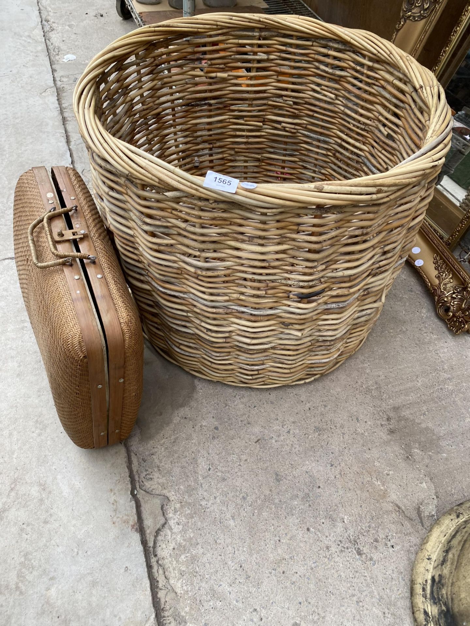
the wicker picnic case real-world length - 43.7cm
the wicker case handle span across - 9.2cm
